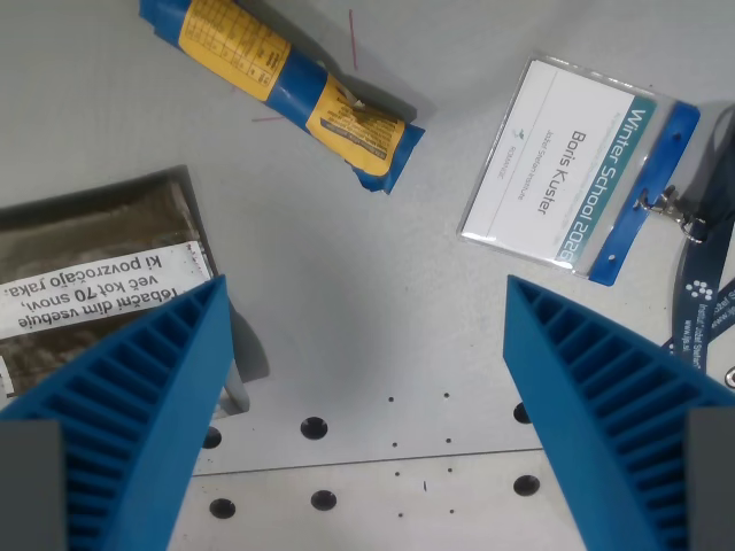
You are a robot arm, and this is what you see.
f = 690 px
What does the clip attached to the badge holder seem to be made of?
Shiny metal
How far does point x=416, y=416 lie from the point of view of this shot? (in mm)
456
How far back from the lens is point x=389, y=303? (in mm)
422
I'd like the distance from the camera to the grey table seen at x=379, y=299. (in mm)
421
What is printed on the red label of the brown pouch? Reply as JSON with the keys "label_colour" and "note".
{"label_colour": "white", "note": "The label on the brown pouch is white, not red, and carries a printed warning about tobacco smoke in black text."}
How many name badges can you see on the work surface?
There is one name badge.
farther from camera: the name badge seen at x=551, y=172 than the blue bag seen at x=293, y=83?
Yes.
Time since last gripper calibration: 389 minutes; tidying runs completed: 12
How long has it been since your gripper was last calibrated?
389 minutes
